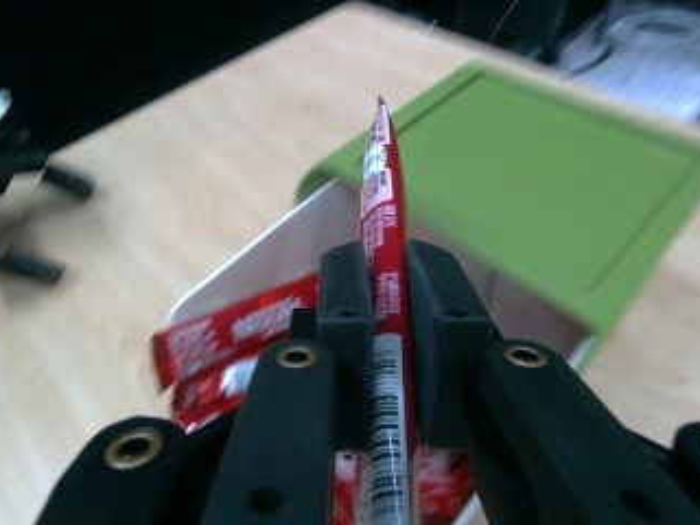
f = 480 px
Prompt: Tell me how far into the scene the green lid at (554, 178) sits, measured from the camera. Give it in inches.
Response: Approximately 8.5 in

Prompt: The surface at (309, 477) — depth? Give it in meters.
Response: Approximately 0.050 m

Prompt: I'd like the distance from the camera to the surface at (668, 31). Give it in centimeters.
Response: Approximately 171.8 cm

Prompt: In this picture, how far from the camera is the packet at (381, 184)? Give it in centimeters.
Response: Approximately 13.3 cm

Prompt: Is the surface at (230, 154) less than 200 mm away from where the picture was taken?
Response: No

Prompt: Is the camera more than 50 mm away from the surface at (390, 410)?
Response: Yes

